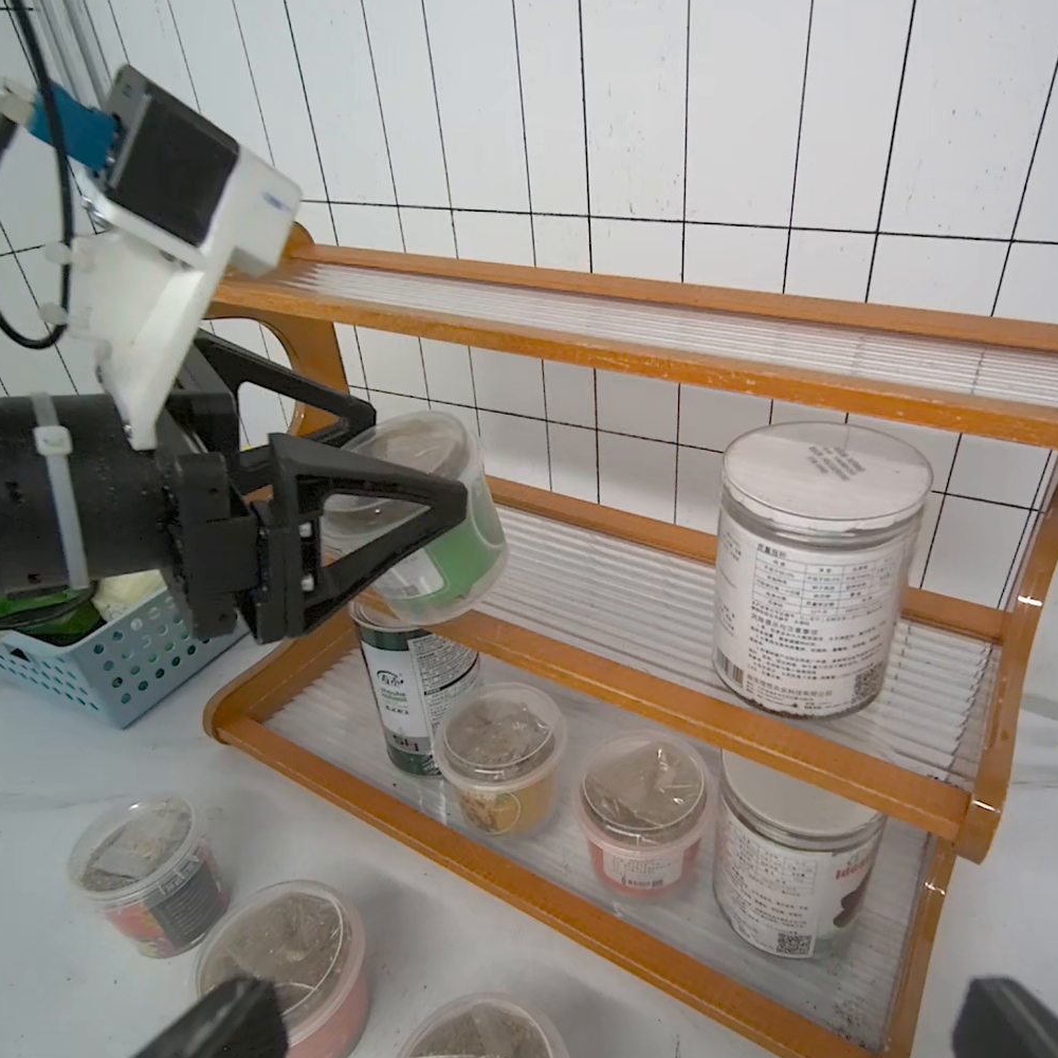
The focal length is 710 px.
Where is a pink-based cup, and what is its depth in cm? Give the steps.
Position in the image: (290, 938)
Edge pixels: (238, 908), (357, 1040)
Size in pixels = √((357 − 238)² + (1040 − 908)²) = 178 px
Actual size ≈ 8.7 cm
Distance from the camera = focal length × actual size / size in pixels = 710 × 8.7 / 178 = 34.7 cm
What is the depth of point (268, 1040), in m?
0.09
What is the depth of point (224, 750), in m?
0.54
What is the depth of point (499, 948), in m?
0.41
